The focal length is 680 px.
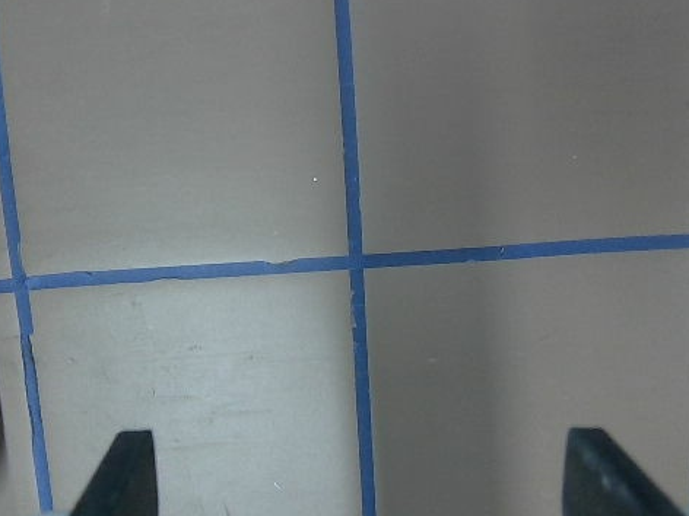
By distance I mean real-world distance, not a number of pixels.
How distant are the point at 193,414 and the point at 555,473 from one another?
0.268 m

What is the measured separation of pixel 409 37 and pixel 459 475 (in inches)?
12.32

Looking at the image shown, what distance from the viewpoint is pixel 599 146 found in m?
0.476

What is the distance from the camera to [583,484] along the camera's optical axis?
0.443 feet

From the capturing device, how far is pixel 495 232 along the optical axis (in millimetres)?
482

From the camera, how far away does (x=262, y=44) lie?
18.30 inches

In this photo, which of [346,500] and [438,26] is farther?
[346,500]

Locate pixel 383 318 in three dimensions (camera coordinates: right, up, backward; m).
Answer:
(0.027, -0.043, -0.487)

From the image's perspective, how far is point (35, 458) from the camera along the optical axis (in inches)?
19.44

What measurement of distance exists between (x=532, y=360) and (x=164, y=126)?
12.08 inches

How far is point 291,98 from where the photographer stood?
1.539 feet

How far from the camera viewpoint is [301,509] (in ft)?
1.646

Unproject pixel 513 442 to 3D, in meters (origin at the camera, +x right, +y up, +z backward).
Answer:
(0.122, -0.134, -0.499)

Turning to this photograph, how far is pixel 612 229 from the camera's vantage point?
482 millimetres

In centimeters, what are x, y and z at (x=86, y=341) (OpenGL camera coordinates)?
(-18.7, -6.1, -48.5)

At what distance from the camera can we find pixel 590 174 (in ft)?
1.569

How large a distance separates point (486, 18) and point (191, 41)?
198 millimetres

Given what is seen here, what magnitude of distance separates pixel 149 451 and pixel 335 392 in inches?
14.29

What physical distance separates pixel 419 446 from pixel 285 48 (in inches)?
11.70
